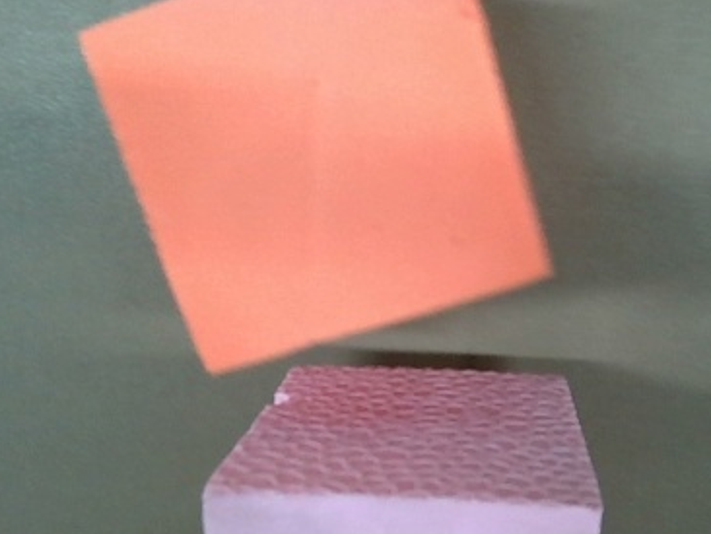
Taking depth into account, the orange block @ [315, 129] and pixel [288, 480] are five centimetres apart.
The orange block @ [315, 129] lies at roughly twelve centimetres from the camera.
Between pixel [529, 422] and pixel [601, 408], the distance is five centimetres.
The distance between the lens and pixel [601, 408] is eighteen centimetres.
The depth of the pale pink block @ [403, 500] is eleven centimetres.
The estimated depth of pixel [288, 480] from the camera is twelve centimetres.
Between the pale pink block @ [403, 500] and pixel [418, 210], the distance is five centimetres.
